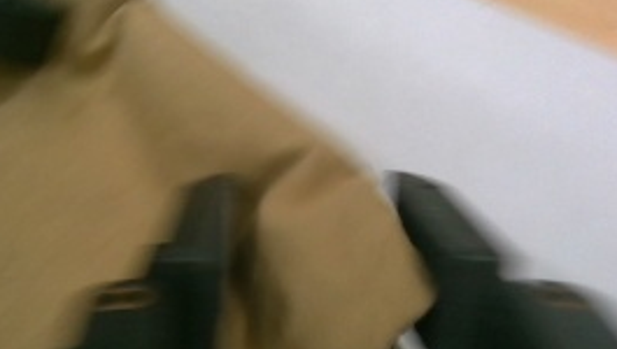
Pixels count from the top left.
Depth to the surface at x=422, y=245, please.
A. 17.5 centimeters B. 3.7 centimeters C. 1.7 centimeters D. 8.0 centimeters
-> D
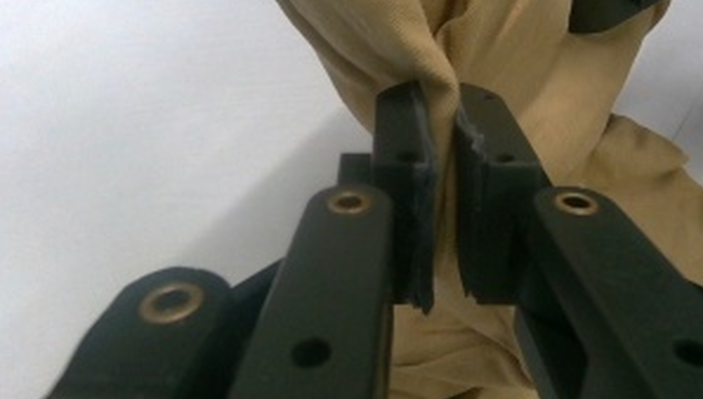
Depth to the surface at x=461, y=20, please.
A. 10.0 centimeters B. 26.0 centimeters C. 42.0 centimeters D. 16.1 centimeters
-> A
